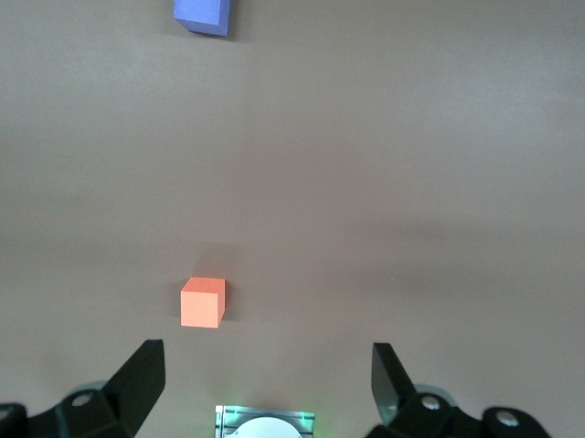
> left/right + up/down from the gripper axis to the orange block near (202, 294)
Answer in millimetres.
Left 133 millimetres, down 105 millimetres
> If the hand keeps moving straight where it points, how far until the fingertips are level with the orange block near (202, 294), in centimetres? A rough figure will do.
39 centimetres
